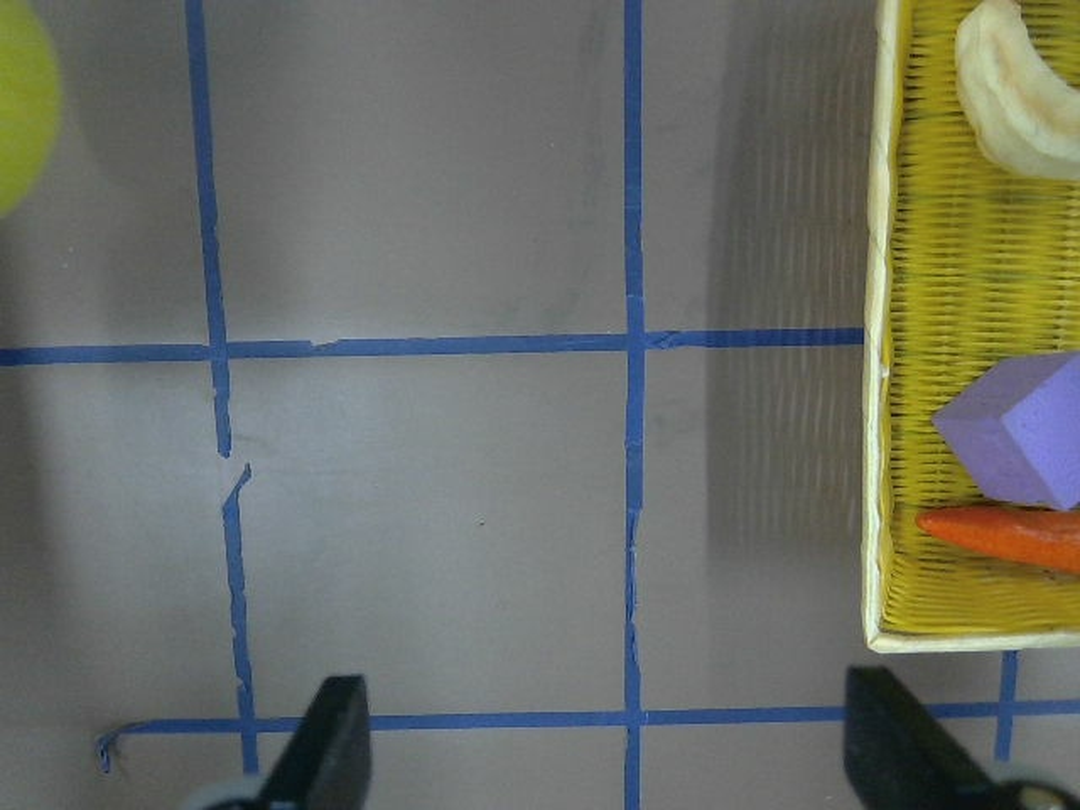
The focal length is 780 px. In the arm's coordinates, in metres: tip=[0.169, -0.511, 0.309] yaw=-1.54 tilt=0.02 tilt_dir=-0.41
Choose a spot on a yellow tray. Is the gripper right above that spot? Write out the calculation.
Yellow tray: pixel (972, 279)
Where the gripper would land: (564, 460)
Gap right in the picture ~ 0.234 m
Gap up in the picture ~ 0.100 m
Picture right, in the arm's axes = (cos(yaw), sin(yaw)) = (cos(-1.54), sin(-1.54)) = (0.031, -1.000)
Picture up, in the arm's axes = (-sin(yaw), cos(yaw)) = (1.000, 0.031)
Move = gap right * picture right + gap up * picture up = 0.234 * (0.031, -1.000) + 0.100 * (1.000, 0.031) = (0.107, -0.231) m
Goal = tip + move = (0.169, -0.511) + (0.107, -0.231) = (0.276, -0.742) m
Distance to move = sqrt(0.107**2 + (-0.231)**2) = 0.255 m
Lined up (within 0.02 m)? 0.255 >= 0.02, so no
